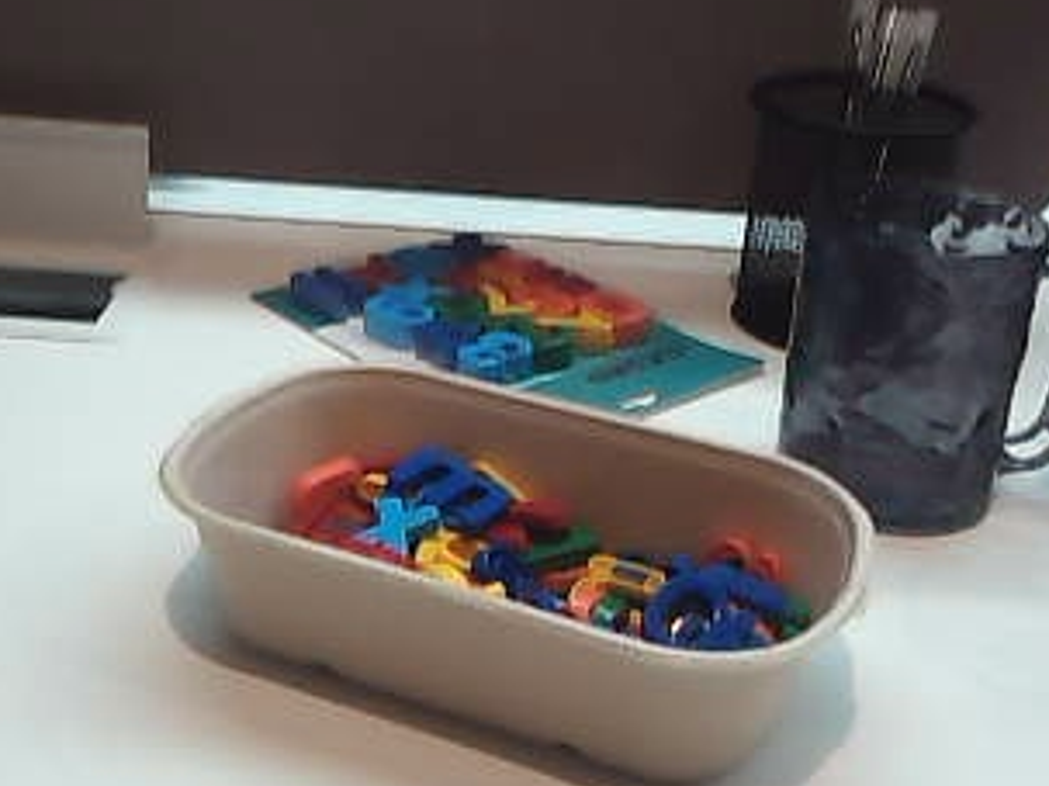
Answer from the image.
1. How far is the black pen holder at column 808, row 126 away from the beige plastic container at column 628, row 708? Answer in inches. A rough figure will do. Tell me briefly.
Close to 12 in.
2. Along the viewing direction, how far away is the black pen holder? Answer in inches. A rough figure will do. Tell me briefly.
Around 24 in.
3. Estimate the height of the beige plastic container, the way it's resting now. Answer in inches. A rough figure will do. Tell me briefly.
It stands 2 in high.
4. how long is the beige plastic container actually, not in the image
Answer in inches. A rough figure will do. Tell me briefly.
It's 7 in long.
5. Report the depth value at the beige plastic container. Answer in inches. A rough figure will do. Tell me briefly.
Roughly 15 in from the viewpoint.
